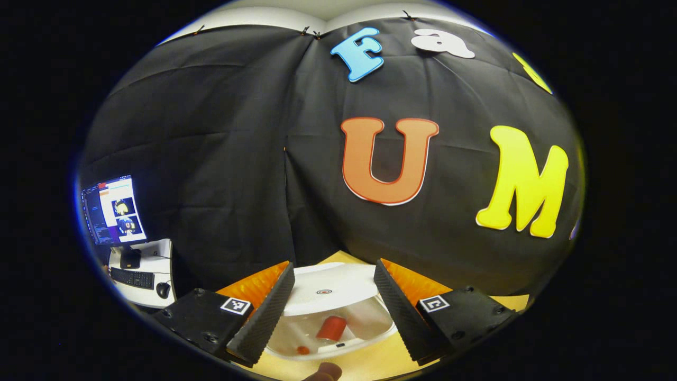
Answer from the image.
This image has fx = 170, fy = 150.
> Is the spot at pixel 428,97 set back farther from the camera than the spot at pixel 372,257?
No.
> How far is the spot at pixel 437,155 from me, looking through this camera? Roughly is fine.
Approximately 0.37 metres.
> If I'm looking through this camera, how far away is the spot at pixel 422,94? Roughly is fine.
Maybe 0.35 metres.
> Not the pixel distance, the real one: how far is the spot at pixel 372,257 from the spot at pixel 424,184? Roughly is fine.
Estimated: 0.33 metres.
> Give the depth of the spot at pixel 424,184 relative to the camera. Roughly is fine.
It's roughly 0.40 metres from the lens.
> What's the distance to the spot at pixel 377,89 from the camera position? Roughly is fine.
It's about 0.43 metres away.
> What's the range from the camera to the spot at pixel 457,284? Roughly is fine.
Around 0.36 metres.
